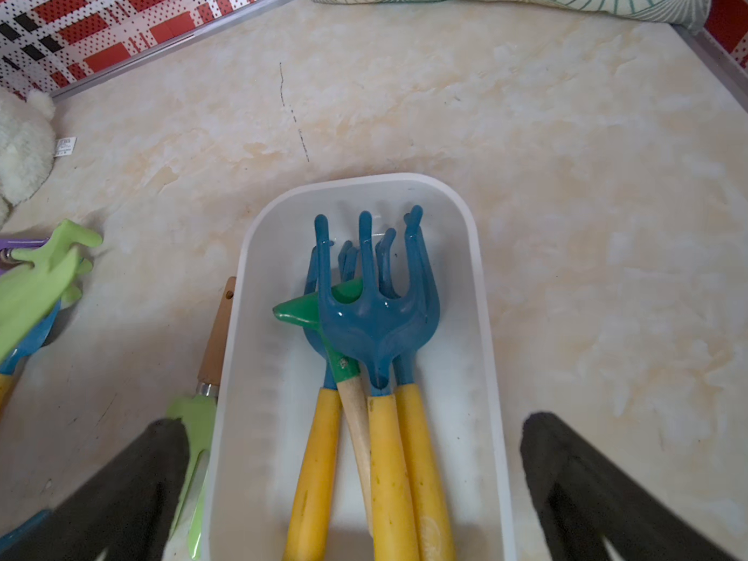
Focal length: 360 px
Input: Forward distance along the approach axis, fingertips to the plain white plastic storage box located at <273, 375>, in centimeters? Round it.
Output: roughly 14 centimeters
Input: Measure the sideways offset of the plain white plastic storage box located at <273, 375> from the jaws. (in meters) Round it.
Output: 0.06 meters to the left
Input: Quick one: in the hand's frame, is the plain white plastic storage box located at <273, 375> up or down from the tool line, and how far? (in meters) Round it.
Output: 0.12 meters down
